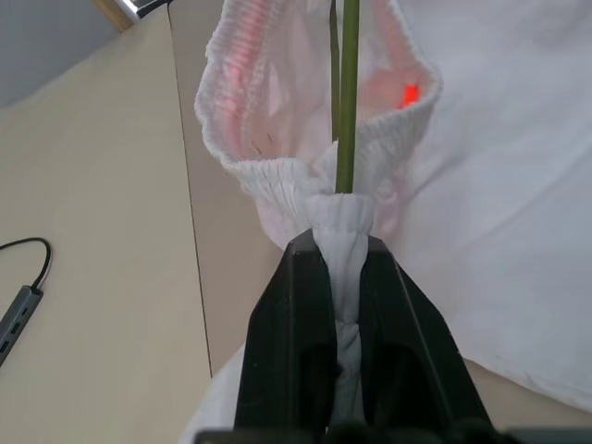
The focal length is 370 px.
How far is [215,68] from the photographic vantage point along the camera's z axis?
134 mm

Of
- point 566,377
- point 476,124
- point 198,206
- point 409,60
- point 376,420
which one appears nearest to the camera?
point 376,420

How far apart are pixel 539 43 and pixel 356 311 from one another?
11.70 inches

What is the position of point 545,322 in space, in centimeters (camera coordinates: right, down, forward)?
(13.5, 5.4, 19.7)

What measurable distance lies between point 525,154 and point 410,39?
0.568 feet

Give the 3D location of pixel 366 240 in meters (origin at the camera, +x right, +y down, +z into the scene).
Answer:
(0.015, 0.004, 0.077)

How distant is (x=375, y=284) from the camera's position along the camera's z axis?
0.222 ft

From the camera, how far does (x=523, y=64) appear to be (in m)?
0.265

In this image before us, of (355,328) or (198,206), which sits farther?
(198,206)

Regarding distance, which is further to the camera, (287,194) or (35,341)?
(35,341)

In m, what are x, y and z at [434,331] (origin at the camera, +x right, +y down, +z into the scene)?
(0.024, 0.019, 0.064)

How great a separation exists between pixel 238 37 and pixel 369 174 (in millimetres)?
84

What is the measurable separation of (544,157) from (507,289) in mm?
91

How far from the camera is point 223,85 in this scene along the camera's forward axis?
13.6 cm

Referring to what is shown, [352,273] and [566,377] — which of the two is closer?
[352,273]

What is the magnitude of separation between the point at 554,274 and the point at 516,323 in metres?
0.035

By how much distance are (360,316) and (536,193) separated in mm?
208

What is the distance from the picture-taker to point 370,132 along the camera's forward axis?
0.296 ft

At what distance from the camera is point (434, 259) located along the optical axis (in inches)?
9.13

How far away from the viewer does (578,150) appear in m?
0.226

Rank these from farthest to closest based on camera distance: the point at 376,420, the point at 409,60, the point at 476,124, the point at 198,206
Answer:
the point at 198,206, the point at 476,124, the point at 409,60, the point at 376,420

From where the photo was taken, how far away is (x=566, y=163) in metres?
0.225

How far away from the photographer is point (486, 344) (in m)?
0.206
